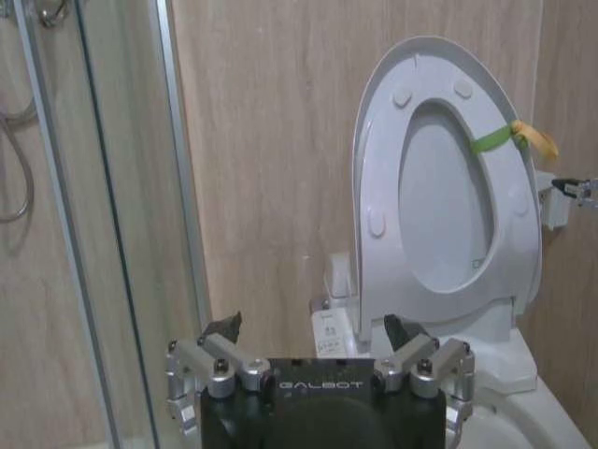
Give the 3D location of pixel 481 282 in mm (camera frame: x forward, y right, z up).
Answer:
(632, 380, -83)

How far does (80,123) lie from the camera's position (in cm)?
84.6

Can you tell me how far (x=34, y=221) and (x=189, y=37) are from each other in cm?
61.5

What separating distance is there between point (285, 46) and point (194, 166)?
0.374 meters

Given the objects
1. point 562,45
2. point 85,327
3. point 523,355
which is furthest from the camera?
point 562,45

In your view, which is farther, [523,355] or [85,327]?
[523,355]

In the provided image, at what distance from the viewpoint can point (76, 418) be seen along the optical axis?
3.311 ft

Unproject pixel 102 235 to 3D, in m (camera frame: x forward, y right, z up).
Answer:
(0.879, -0.574, -0.013)

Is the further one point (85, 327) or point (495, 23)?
point (495, 23)

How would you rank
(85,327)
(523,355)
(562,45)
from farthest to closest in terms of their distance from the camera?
(562,45) > (523,355) > (85,327)

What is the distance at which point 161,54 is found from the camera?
0.796m

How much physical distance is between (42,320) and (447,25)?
1.406 meters

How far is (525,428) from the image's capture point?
0.624 m

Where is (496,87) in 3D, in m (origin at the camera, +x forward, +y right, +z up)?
(0.635, 0.414, 0.224)

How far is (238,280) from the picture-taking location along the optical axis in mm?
984

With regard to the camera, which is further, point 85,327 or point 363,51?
point 363,51

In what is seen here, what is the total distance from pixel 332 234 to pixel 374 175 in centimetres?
37.9

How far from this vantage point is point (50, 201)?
89.0 centimetres

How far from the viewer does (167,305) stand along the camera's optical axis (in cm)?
76.7

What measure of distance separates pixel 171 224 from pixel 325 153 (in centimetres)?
47.0

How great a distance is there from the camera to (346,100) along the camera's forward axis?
0.906 metres

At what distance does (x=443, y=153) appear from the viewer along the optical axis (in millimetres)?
673

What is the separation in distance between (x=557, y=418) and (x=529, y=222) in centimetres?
29.5
